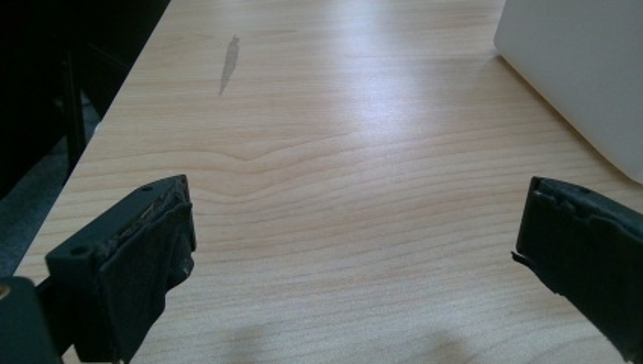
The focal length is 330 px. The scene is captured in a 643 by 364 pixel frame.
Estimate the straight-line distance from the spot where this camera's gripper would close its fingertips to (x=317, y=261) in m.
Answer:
0.034

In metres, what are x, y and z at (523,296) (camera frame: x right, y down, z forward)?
(0.076, 0.043, 0.123)

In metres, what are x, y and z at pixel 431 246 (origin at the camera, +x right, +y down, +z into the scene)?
(0.046, 0.027, 0.138)

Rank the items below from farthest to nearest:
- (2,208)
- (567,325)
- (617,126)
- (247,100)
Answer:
(2,208) > (247,100) > (617,126) > (567,325)

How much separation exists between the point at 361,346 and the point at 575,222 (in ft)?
0.245

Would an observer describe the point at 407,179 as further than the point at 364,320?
Yes

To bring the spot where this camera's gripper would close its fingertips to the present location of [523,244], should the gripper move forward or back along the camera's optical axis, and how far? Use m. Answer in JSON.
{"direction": "back", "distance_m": 0.025}

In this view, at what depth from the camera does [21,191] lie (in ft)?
3.227

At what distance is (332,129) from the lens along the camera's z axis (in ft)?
0.633

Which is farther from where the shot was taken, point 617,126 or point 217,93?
point 217,93

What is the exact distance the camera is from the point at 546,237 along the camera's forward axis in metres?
0.081

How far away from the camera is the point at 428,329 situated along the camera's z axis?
4.53 inches

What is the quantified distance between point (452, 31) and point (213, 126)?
22.5cm

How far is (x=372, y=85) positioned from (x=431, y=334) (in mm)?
164

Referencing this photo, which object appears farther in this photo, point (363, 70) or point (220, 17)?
point (220, 17)

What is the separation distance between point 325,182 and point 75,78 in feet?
3.992

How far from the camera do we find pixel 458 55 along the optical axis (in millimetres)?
256

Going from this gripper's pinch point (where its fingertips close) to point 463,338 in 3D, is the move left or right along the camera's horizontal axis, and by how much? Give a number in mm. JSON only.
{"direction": "right", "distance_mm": 39}

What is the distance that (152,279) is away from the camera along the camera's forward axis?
7.2cm

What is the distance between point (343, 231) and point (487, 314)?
63 millimetres

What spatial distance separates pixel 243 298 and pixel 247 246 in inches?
0.89

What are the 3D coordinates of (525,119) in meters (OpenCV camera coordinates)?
(0.124, -0.039, 0.199)

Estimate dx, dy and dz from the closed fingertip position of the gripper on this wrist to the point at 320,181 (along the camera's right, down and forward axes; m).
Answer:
(-0.010, -0.008, 0.051)

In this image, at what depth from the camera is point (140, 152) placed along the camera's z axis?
181 mm

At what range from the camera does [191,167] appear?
0.172 meters

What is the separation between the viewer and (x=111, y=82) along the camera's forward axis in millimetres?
1120

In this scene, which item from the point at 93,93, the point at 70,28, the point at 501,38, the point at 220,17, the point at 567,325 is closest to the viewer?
the point at 567,325
